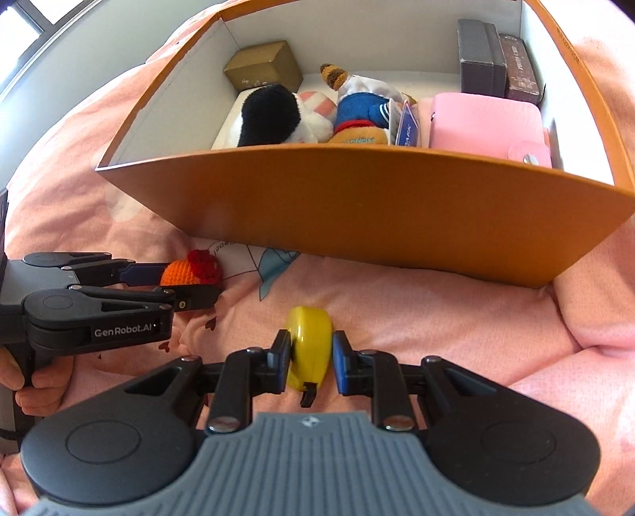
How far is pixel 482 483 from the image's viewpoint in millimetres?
36

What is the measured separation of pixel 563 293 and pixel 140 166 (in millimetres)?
258

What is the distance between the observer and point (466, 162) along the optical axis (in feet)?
0.26

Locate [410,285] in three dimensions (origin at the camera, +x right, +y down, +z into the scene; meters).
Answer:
(0.059, 0.011, 0.176)

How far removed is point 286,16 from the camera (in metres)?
0.21

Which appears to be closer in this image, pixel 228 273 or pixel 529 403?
pixel 529 403

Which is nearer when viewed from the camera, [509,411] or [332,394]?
[509,411]

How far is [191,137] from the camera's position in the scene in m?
0.24

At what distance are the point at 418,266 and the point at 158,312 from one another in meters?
0.15

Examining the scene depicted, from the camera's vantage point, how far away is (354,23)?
0.21 meters

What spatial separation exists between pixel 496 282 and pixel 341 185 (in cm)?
11.9

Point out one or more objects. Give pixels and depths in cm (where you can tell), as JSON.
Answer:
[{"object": "yellow tape", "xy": [309, 349], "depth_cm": 13.6}, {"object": "plush toys", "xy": [302, 111]}]

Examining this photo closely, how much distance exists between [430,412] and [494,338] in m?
0.10

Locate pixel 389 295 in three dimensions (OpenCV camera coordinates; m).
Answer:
(0.047, 0.017, 0.177)

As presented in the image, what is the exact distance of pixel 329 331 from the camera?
0.14 meters

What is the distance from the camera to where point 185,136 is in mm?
235

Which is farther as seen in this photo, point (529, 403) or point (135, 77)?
point (135, 77)

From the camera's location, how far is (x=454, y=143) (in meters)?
0.14
